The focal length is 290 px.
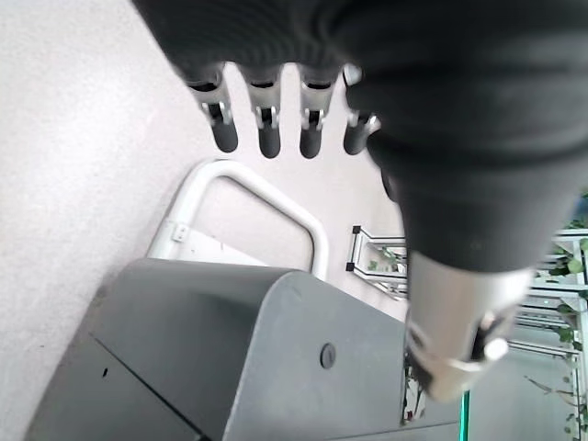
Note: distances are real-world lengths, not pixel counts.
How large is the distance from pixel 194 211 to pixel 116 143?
18.4 centimetres

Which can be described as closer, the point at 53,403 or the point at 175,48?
the point at 175,48

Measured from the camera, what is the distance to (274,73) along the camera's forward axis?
12.2cm

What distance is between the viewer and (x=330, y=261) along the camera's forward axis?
104.3 cm

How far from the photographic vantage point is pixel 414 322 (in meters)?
0.086

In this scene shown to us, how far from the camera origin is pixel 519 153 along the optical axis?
50mm

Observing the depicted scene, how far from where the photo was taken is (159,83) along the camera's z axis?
60.1cm

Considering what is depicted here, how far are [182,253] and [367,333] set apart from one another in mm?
435

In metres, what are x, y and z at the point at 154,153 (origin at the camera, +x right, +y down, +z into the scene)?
(-0.294, -0.169, 0.590)

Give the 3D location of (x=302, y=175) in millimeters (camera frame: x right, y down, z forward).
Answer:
(11, -202, 937)

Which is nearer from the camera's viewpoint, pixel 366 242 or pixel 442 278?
pixel 442 278

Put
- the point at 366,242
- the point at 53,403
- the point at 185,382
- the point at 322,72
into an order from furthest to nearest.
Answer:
the point at 366,242
the point at 53,403
the point at 185,382
the point at 322,72

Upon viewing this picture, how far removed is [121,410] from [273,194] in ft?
2.019

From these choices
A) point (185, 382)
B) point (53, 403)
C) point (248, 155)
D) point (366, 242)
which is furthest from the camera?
point (366, 242)

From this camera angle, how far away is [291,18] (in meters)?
0.064

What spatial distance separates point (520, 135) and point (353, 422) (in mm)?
294

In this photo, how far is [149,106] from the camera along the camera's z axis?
586 millimetres

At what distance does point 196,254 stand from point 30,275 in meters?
0.264

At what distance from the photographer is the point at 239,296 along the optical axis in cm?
22.9

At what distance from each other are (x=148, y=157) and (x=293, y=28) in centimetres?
60.7

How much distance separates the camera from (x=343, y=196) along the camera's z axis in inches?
43.73

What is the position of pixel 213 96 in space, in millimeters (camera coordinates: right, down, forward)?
(-39, -63, 131)

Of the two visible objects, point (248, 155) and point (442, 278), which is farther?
point (248, 155)
